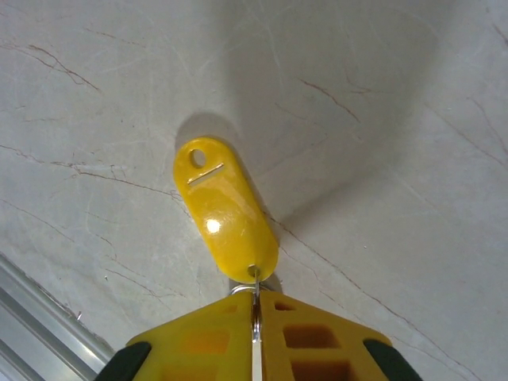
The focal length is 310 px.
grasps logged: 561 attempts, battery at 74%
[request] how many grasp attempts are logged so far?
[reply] 561 attempts
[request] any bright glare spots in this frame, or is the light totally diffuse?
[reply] Yes, one small bright glare spot
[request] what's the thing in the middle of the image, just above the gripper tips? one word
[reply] Tag
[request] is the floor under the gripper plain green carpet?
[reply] No, it's a pale grey, marble-look surface with thin brownish veins.
[request] From end to end, how long is the key at (226, 215)? Give it in centimeters. Return JSON.
[reply] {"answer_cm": 4.3}
